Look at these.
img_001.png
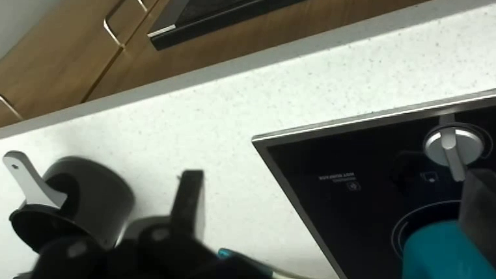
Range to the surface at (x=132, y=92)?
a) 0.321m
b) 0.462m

b

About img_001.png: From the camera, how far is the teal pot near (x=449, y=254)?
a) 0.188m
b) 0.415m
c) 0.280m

b

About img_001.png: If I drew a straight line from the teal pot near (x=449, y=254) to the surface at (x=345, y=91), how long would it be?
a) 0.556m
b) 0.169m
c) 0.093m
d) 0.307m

b

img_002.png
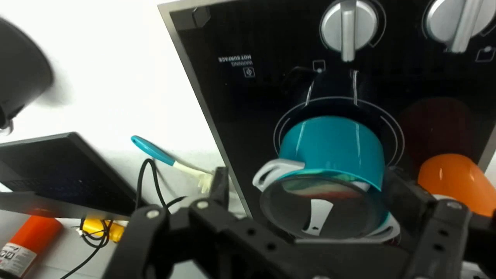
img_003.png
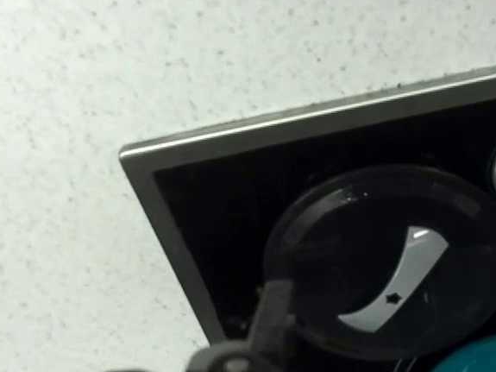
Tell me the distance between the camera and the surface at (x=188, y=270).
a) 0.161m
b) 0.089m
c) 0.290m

c

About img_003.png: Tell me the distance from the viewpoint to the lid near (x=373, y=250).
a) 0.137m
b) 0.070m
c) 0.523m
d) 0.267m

d

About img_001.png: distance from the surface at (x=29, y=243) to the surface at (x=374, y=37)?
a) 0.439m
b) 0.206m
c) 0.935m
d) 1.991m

a

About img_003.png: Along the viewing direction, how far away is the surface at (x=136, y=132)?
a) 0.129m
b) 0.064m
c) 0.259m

c

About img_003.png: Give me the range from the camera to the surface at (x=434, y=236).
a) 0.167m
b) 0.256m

b

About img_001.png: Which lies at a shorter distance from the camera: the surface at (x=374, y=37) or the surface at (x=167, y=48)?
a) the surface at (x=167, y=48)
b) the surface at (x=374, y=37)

b

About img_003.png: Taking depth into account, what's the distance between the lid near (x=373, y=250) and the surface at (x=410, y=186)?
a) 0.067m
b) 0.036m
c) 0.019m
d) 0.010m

b

